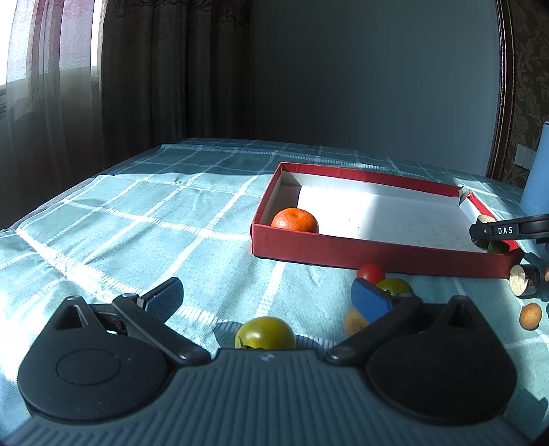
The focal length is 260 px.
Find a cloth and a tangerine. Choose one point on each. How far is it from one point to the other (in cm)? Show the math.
Cloth: at (137, 233), depth ≈ 25.7 cm
Tangerine: at (295, 220), depth ≈ 23.0 cm
Gap in the image plane ≈ 16.9 cm
Depth gap = 25.7 − 23.0 = 2.7 cm
Straight-line distance = √(gap in the image plane² + depth gap²) = √(16.9² + 2.7²) = 17.1 cm
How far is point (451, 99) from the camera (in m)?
0.829
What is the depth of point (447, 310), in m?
0.072
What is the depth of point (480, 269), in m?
0.193
